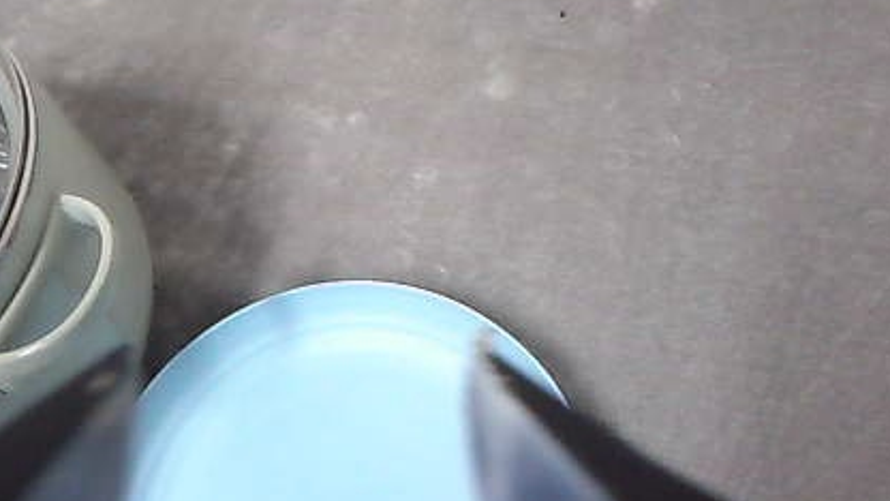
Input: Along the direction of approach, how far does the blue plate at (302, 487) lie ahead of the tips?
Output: 208 mm.
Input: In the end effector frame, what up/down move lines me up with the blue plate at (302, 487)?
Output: 186 mm down.
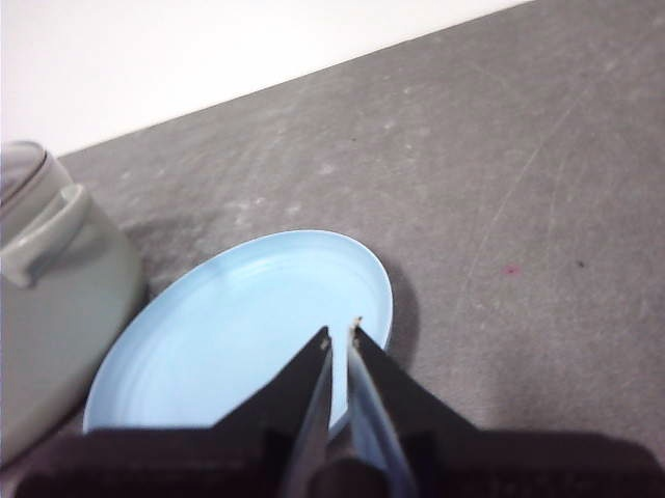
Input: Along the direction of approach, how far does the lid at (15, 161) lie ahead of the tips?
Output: 262 mm.
